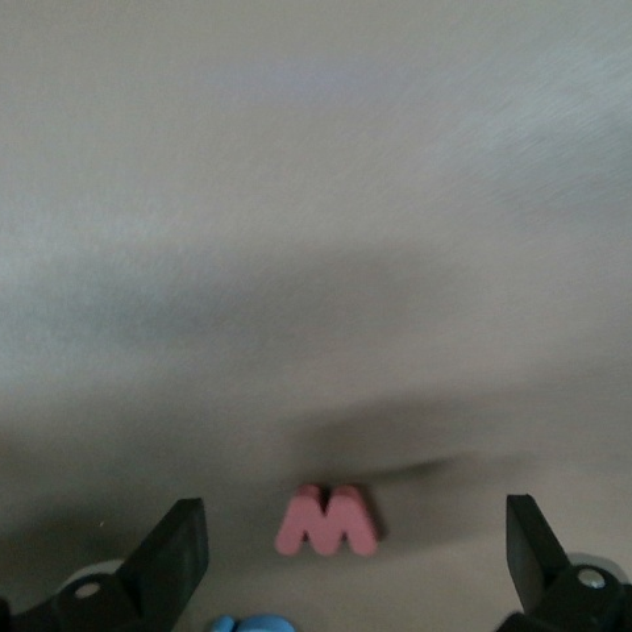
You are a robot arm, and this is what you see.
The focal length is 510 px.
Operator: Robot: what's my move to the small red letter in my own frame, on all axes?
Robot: 0.2 inches to the left, then 0.5 inches down, then 0.6 inches forward.
